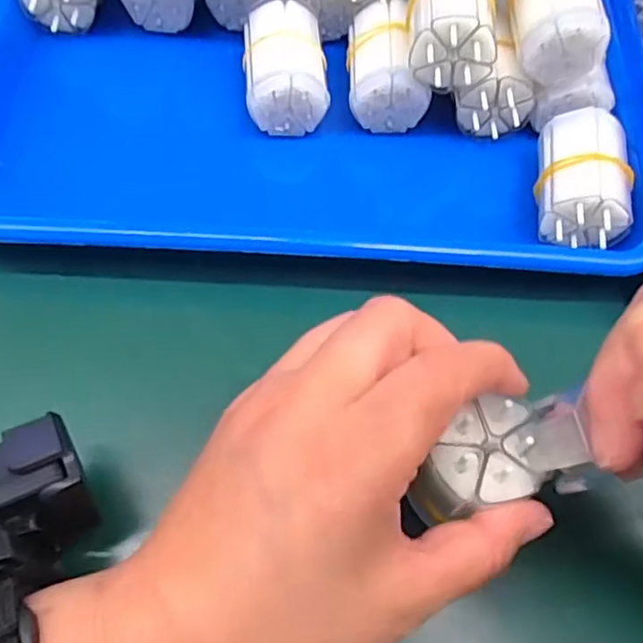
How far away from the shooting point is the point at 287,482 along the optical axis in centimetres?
15.9

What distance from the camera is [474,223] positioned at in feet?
1.01

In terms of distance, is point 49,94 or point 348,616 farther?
point 49,94

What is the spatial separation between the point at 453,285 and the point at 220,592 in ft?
0.62

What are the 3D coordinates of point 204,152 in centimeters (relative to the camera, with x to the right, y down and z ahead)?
(-6.4, -9.2, 34.3)

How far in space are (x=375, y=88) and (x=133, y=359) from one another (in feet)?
0.56

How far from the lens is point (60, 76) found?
12.76 inches

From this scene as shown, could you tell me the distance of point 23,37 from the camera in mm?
324

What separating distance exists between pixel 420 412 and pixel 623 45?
0.882 ft

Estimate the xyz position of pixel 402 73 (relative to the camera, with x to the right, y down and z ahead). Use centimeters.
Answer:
(3.8, -11.6, 29.5)

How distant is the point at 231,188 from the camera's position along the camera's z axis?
0.34 meters

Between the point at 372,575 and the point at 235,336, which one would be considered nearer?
the point at 372,575

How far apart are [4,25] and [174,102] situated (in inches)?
3.50

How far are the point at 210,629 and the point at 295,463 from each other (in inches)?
1.87

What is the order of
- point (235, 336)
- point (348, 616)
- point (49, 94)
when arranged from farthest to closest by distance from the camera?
point (49, 94), point (235, 336), point (348, 616)

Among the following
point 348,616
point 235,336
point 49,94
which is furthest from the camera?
point 49,94

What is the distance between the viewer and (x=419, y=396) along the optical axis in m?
0.17

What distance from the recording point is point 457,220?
0.31 meters

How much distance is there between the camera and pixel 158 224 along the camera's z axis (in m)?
0.32

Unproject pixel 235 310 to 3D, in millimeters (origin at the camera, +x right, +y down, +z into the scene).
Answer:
(-40, -5, 289)

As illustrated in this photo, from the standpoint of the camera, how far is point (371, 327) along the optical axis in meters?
0.19

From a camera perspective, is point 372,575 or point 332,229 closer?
point 372,575

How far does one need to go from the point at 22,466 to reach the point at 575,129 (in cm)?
26.7
